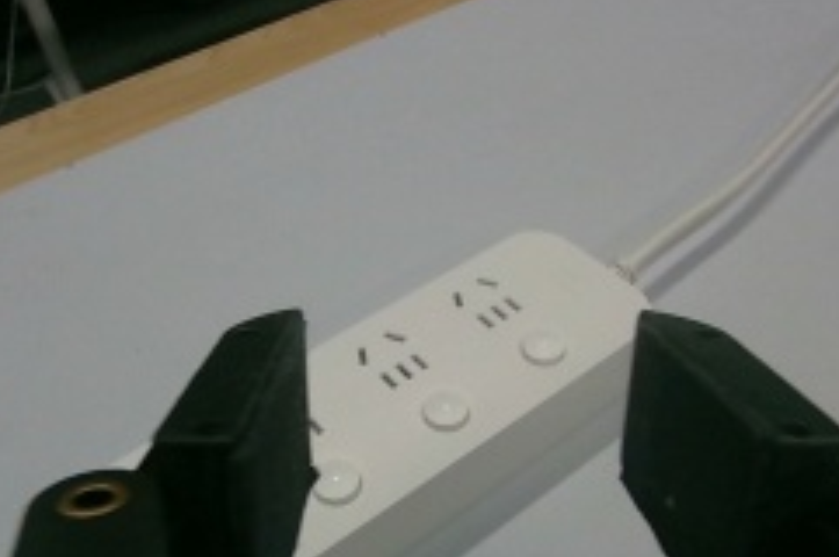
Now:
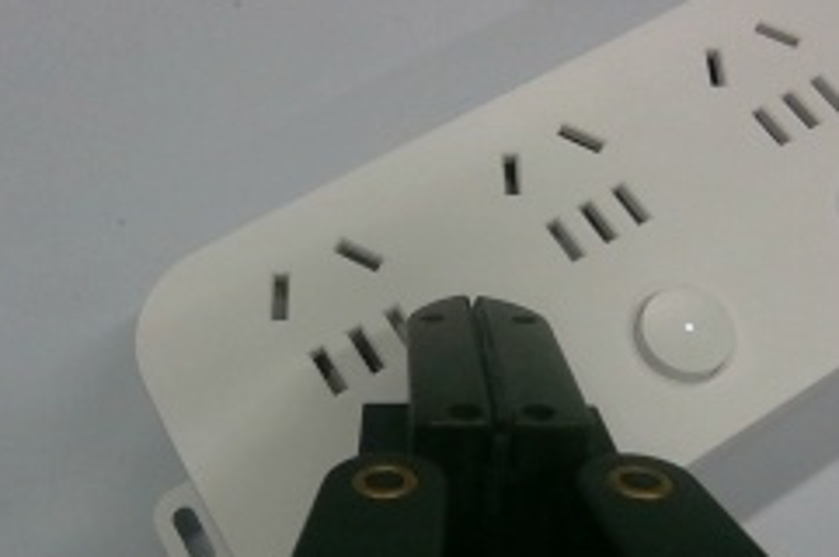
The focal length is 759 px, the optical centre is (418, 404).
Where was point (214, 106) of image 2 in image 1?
[121, 405]
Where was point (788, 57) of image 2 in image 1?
[399, 347]
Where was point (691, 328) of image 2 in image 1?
[336, 479]
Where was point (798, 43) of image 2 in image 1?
[405, 340]
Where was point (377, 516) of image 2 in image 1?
on the gripper
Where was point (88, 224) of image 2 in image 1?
[46, 476]
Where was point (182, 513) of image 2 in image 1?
out of view
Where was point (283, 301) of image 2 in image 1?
hidden
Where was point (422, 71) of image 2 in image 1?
hidden
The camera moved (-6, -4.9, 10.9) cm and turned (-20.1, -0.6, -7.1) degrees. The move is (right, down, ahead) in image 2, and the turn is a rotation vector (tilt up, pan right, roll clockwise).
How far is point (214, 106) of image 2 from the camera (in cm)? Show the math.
Same point in image 1: (121, 405)
Lens distortion: small
Without the rotation = (121, 405) rotated by (20.1, 0.6, 7.1) degrees = (128, 88)
Disparity in x = 128 - 214 = -86 px
Pixels from centre = 128 - 418 = -290 px
Depth = (focal length * move right - pixels from centre * move ahead) / disparity = (759 * (-6) - (-290) * 10.9) / (-86) = (-4554 - (-3161)) / (-86) = -1393 / (-86) = 16.2 cm
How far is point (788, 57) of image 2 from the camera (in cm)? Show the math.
Same point in image 1: (399, 347)
Lens distortion: small
Without the rotation = (399, 347) rotated by (20.1, 0.6, 7.1) degrees = (431, 59)
Disparity in x = 431 - 788 = -357 px
Pixels from centre = 431 - 418 = 13 px
Depth = (focal length * move right - pixels from centre * move ahead) / disparity = (759 * (-6) - 13 * 10.9) / (-357) = (-4554 - 141.7) / (-357) = -4695.7 / (-357) = 13.2 cm
